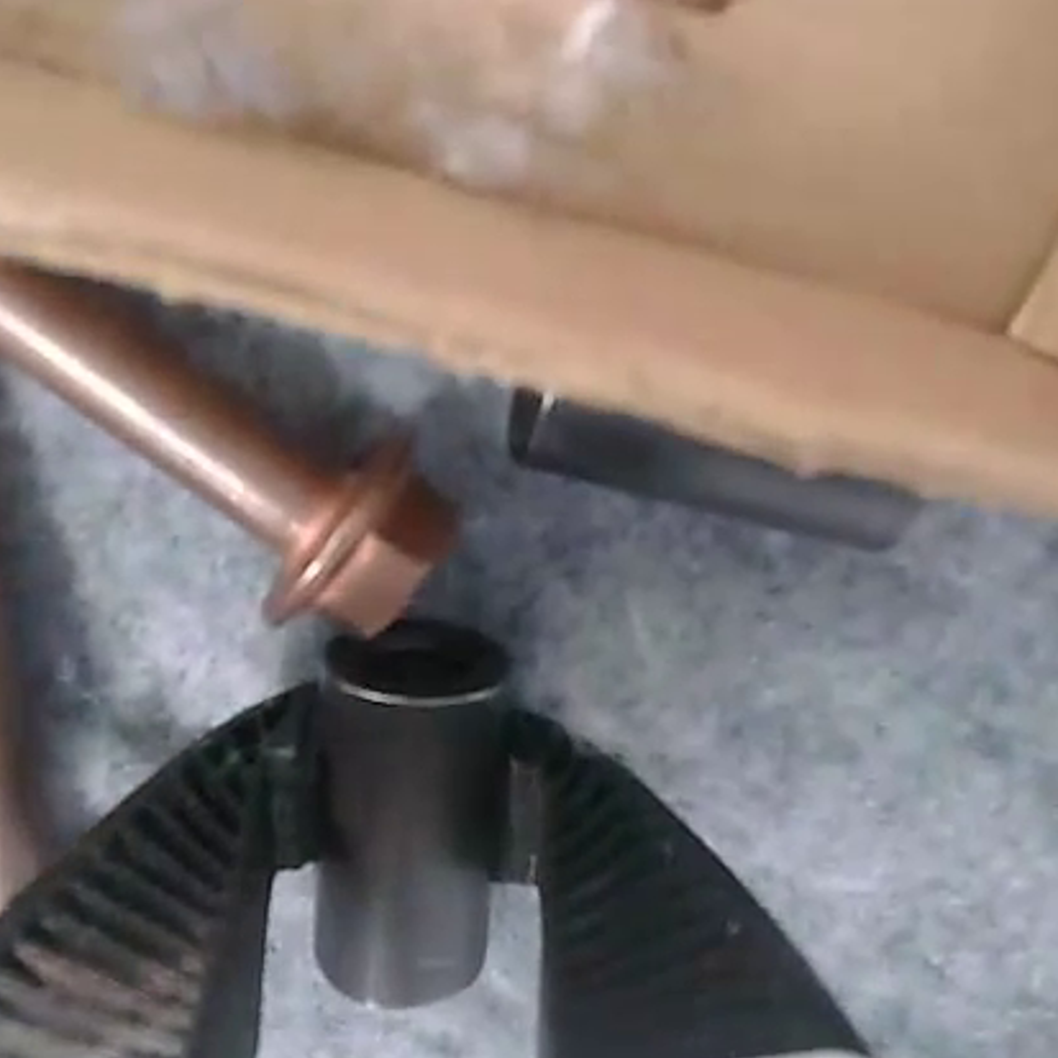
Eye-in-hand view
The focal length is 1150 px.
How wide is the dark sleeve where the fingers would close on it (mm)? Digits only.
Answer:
18
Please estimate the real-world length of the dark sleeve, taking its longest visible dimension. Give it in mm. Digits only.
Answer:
39
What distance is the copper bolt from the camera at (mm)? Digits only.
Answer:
92
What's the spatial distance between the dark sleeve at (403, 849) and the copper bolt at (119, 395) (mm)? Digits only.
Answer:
49
